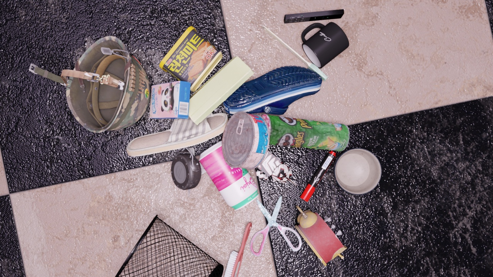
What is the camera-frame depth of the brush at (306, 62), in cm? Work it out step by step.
Opposite edges: (263, 25), (326, 79)
Physical size across the line of sight ≈ 21.3 cm
Size in pixels = √((326 - 263)² + (79 - 25)²) = 83 px
Focal length ≈ 350 px
Depth = focal length × physical size / size in pixels = 350 × 21.3 / 83 = 89.8 cm
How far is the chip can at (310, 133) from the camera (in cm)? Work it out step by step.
Opposite edges: (266, 122), (349, 133)
Physical size across the line of sight ≈ 20.3 cm
Size in pixels = √((349 - 266)² + (133 - 122)²) = 84 px
Depth = focal length × physical size / size in pixels = 350 × 20.3 / 84 = 84.6 cm
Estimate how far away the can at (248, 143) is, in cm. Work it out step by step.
Opposite edges: (244, 112), (244, 168)
Physical size across the line of sight ≈ 13.0 cm
Size in pixels = 168 - 112 = 56 px
Depth = focal length × physical size / size in pixels = 350 × 13.0 / 56 = 81.2 cm
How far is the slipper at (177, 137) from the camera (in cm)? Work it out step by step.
Opposite edges: (127, 144), (225, 125)
Physical size across the line of sight ≈ 25.1 cm
Size in pixels = √((225 - 127)² + (144 - 125)²) = 100 px
Depth = focal length × physical size / size in pixels = 350 × 25.1 / 100 = 87.8 cm
